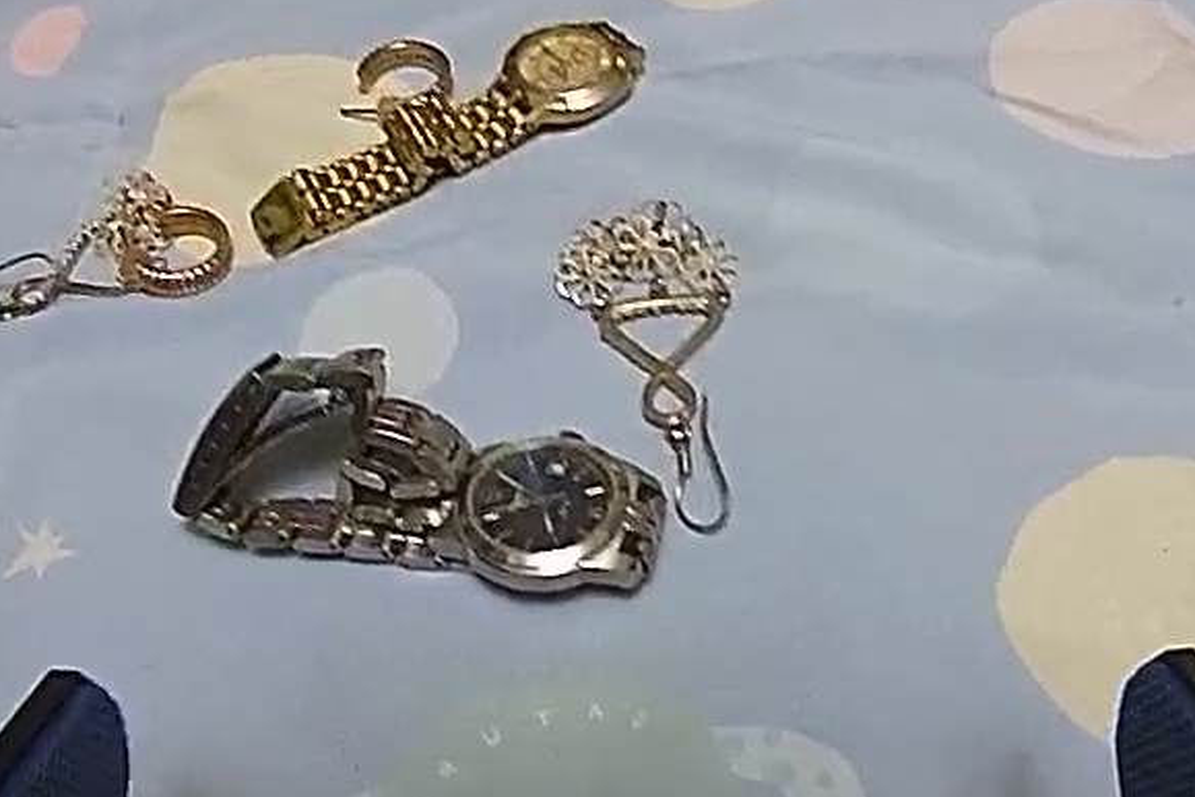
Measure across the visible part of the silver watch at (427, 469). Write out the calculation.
Real size ≈ 6.2 cm
Endpoints: (201, 434), (664, 506)
Size in pixels = sqrt((664 - 201)^2 + (506 - 434)^2) = 469 px
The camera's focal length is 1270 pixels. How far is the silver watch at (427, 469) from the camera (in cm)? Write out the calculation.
Depth = focal length * real size / size in pixels = 1270 * 6.2 / 469 = 16.8 cm
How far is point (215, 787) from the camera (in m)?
0.146
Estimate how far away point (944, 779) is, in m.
0.141
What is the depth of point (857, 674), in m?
0.151
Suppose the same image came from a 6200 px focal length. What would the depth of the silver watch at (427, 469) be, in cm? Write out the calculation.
Depth = focal length * real size / size in pixels = 6200 * 6.2 / 469 = 82.0 cm
